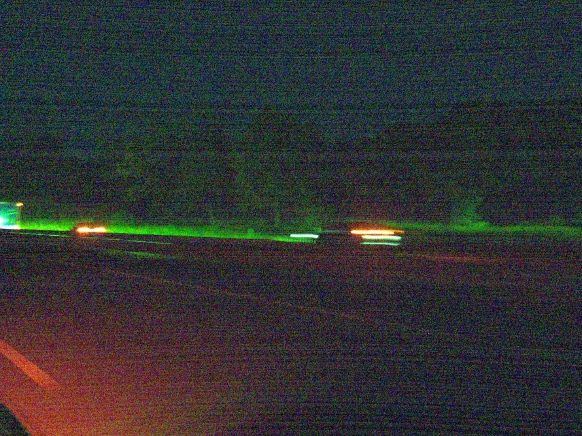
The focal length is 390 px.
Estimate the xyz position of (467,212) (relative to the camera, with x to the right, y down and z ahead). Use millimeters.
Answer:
(17238, -547, 37822)

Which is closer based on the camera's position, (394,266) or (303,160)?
(394,266)

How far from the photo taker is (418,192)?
45321 mm

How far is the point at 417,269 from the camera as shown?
596 cm

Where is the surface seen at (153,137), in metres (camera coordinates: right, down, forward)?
(-20.16, -11.53, 58.52)

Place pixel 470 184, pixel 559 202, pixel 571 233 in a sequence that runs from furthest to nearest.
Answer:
pixel 470 184
pixel 559 202
pixel 571 233

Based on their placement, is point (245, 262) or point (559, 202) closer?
point (245, 262)

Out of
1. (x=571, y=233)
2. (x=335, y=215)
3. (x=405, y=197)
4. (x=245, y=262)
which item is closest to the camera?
(x=245, y=262)

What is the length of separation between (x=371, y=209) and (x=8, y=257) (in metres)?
40.9

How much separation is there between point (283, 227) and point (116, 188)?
153ft

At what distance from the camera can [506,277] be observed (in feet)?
16.5

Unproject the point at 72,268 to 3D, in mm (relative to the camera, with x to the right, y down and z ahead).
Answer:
(-6282, 1418, 11691)

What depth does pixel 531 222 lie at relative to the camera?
37781 millimetres

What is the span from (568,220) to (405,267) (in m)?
37.7

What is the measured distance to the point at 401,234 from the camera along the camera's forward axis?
15415mm

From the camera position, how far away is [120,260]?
13.6 metres

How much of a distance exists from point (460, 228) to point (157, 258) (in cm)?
2597

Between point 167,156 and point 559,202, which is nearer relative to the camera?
point 559,202

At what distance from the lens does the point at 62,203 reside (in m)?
80.4

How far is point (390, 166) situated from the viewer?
46624mm

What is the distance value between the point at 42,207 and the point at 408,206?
238ft

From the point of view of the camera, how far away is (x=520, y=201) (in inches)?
1557

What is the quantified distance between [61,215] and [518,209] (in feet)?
241
